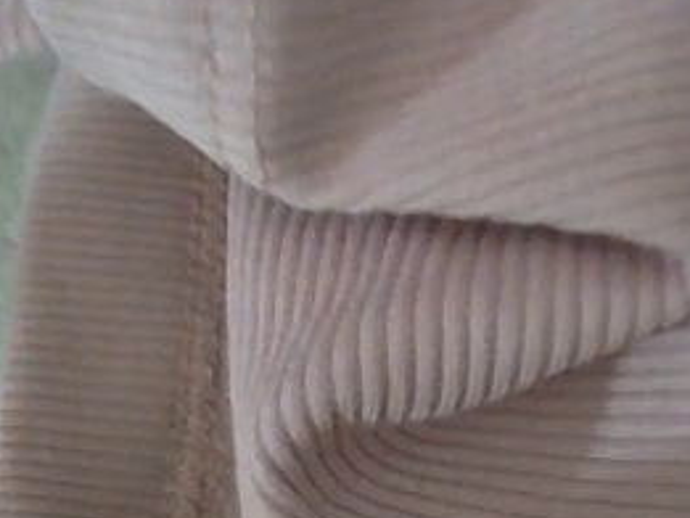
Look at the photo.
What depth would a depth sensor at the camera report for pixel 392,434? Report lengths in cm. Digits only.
7.5
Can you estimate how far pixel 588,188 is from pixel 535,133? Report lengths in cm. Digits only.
0.6
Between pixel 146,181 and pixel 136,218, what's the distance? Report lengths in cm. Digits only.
0.4
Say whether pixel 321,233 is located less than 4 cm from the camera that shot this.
no
